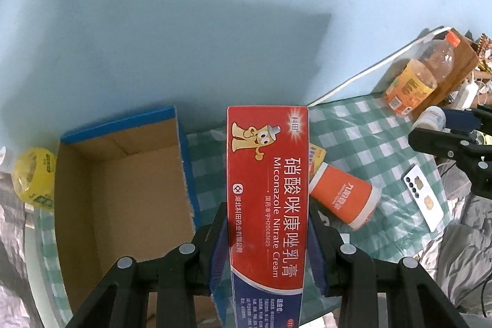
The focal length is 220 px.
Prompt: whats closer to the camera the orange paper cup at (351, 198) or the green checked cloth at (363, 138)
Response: orange paper cup

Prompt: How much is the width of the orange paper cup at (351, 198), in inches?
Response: 2.5

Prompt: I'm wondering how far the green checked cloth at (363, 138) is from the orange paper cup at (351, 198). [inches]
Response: 7.1

